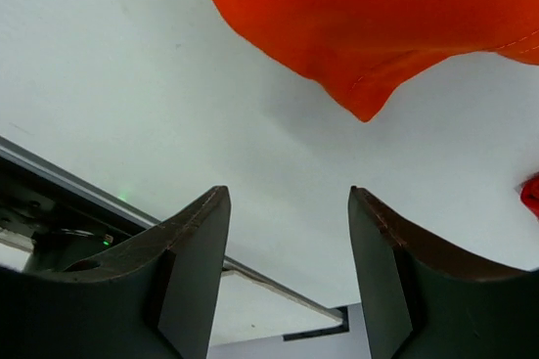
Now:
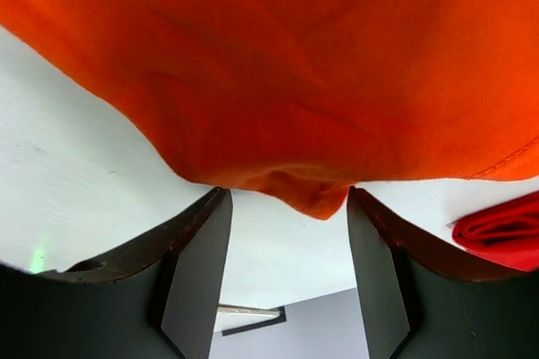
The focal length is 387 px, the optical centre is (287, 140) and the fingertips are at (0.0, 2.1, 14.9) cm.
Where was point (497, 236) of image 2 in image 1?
out of view
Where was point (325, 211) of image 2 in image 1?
[366, 107]
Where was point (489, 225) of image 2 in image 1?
out of view
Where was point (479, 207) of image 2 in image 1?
out of view
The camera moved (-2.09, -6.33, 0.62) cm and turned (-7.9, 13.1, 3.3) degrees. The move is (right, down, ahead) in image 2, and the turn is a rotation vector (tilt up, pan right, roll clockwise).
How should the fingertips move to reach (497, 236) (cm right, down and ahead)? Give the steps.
Match in image 1: out of view, so can't triangulate
Depth ~ 21.9 cm
Right of the camera ~ 12.1 cm
Down from the camera ~ 5.5 cm
From the fingertips = (right, down, depth) - fingertips = (12.1, 5.5, 21.9) - (0.0, 2.1, 14.9) = (12.1, 3.4, 7.0) cm
Between the fingers? no
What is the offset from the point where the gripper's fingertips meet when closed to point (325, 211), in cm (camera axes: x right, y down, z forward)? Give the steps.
Match in image 1: (366, 107)
Lens distortion: small
With the camera's turn undone = (366, 107) rotated by (7.9, -13.1, -3.3) degrees = (274, 51)
Shift in y = 51 - 211 = -160 px
Pixels from centre = 51 - 140 = -89 px
Depth = (focal length * move down - pixels from centre * move ahead) / shift = (387 * (-6.33) - (-89) * 0.62) / (-160) = (-2449.71 - (-55.18)) / (-160) = -2394.53 / (-160) = 15.0 cm
Right of the camera = (x - centre x) * depth / focal length = (325 - 287) * 15.0 / 387 = 1.5 cm
Down from the camera = (y - centre y) * depth / focal length = (211 - 140) * 15.0 / 387 = 2.8 cm
From the fingertips = (right, down, depth) - fingertips = (1.5, 2.8, 15.0) - (0.0, 2.1, 14.9) = (1.5, 0.7, 0.1) cm
Between the fingers? yes
